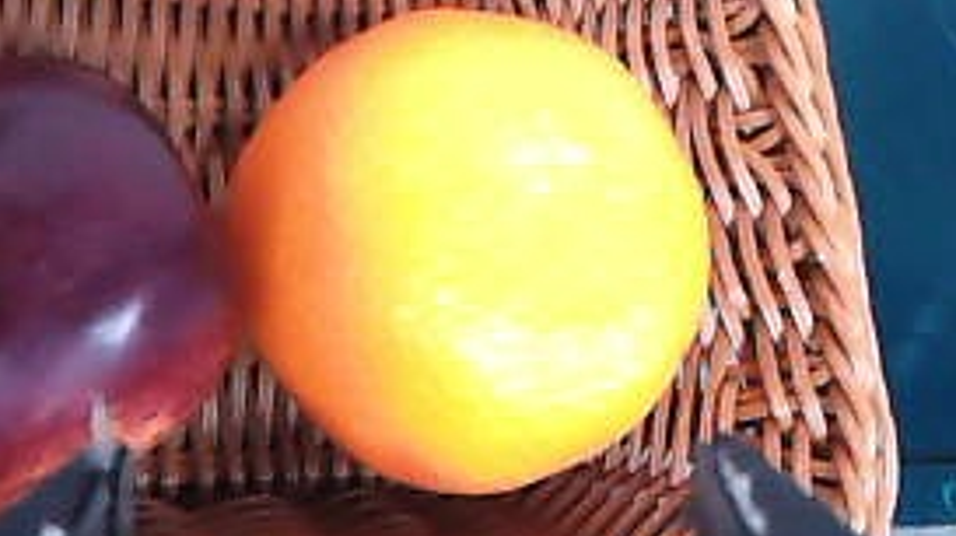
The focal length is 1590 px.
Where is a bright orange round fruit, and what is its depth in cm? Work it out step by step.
Pixel: (463, 204)
Edge pixels: (364, 37), (576, 460)
Size in the image = √((576 − 364)² + (460 − 37)²) = 473 px
True size ≈ 7.3 cm
Depth = focal length × true size ÷ size in the image = 1590 × 7.3 ÷ 473 = 24.5 cm
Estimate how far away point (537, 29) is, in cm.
25.6
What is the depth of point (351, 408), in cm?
23.8
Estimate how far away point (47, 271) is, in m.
0.20
